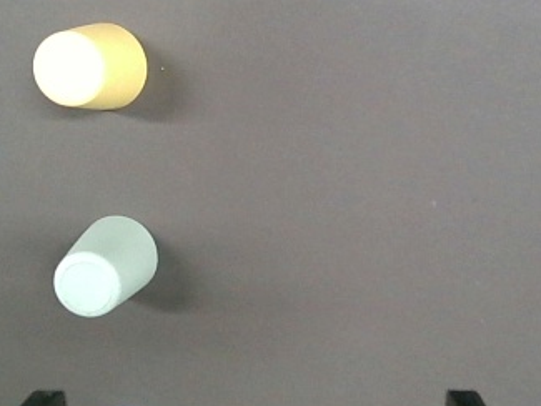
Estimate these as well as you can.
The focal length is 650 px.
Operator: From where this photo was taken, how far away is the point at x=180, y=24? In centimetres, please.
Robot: 55.9 cm
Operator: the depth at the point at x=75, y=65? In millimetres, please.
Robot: 489 mm
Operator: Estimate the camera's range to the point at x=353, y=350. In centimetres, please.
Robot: 61.8 cm
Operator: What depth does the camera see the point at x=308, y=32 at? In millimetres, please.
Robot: 552 mm
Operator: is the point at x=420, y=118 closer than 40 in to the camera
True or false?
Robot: True
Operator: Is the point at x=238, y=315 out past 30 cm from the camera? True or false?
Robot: True
